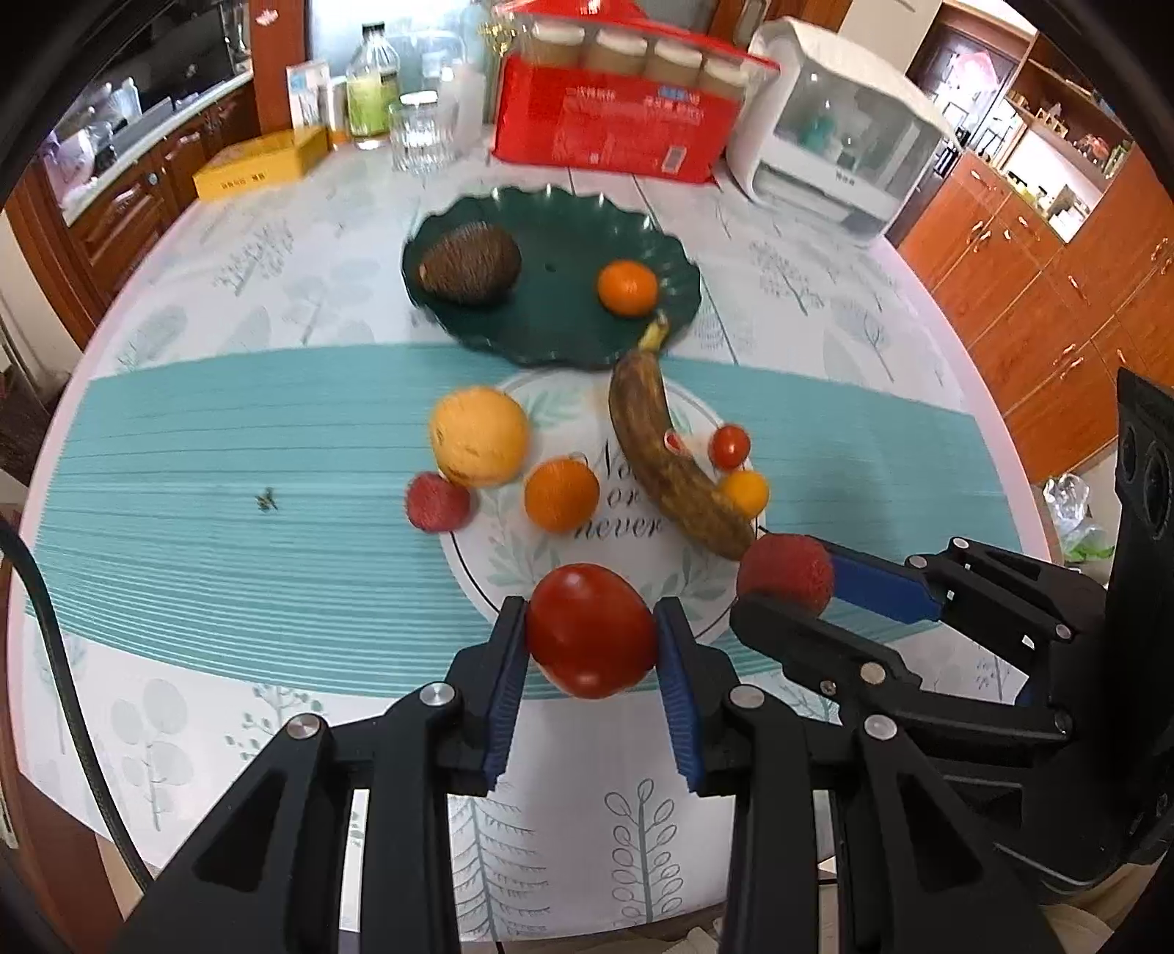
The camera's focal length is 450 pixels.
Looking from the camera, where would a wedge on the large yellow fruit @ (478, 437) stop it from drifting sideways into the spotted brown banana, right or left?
right

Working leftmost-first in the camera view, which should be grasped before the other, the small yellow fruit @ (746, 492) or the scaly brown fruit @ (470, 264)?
the scaly brown fruit

